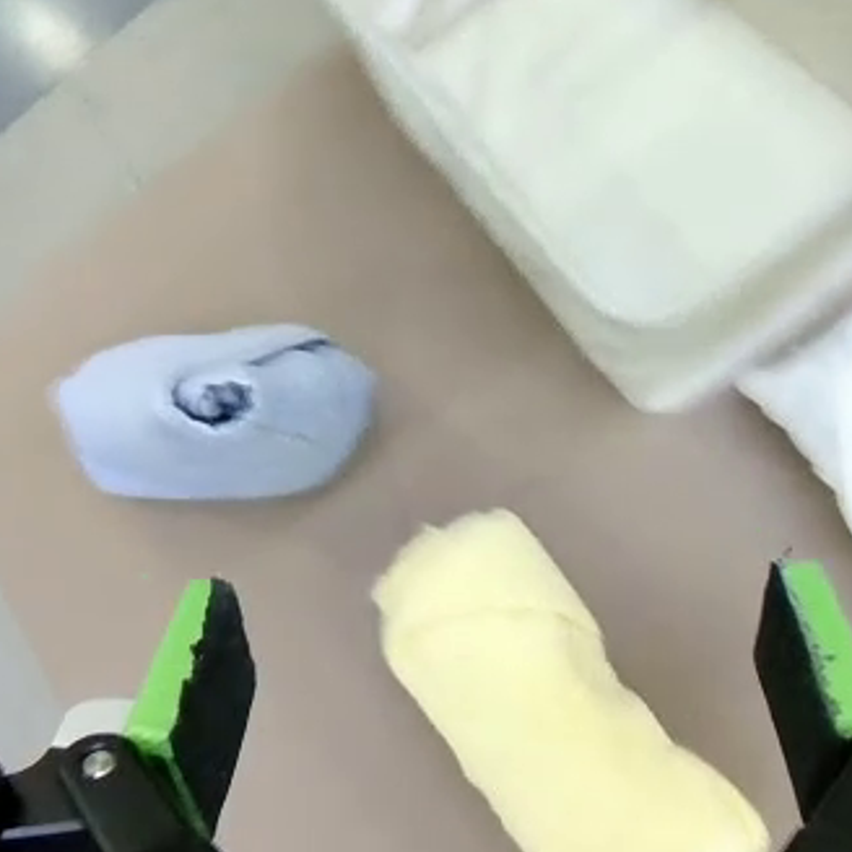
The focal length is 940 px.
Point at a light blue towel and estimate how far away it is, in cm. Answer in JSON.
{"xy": [240, 414], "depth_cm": 34.2}
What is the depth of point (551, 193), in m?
0.521
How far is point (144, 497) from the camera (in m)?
0.535
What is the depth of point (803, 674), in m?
0.114
